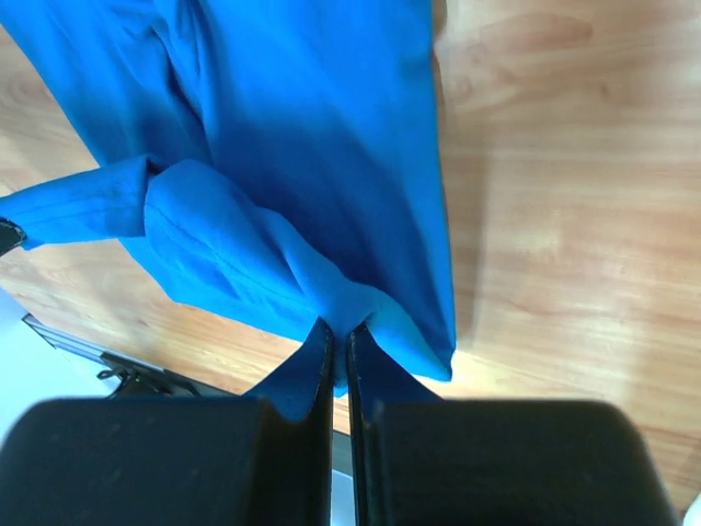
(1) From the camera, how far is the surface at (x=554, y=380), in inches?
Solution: 9.4 inches.
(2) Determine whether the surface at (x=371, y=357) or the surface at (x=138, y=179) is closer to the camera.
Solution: The surface at (x=371, y=357).
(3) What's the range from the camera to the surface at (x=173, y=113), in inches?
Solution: 8.0 inches.
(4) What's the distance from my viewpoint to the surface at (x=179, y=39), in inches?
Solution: 6.8 inches.
